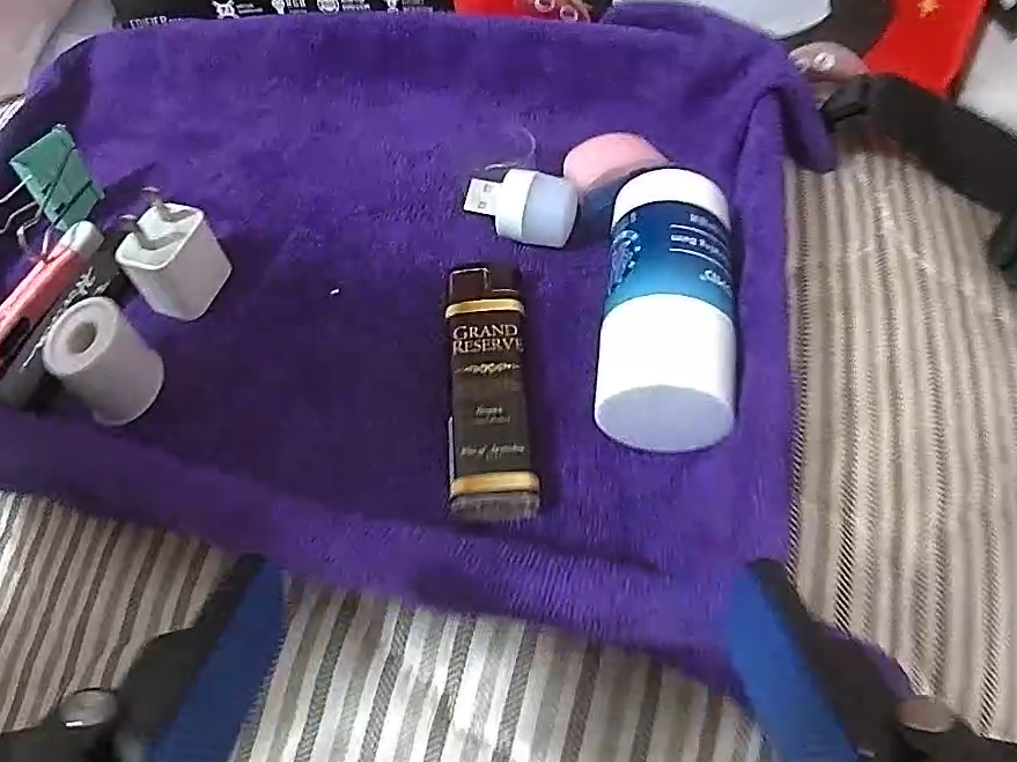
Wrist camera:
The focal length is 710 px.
For a grab at the centre of this view, which way would the grab be too far relative to the white-capped bottle at x=668, y=322, left or right? left
If a gripper carried one of them right in front of its camera, which would leave more of the scene visible, the purple towel at x=328, y=145 or the white-capped bottle at x=668, y=322? the white-capped bottle
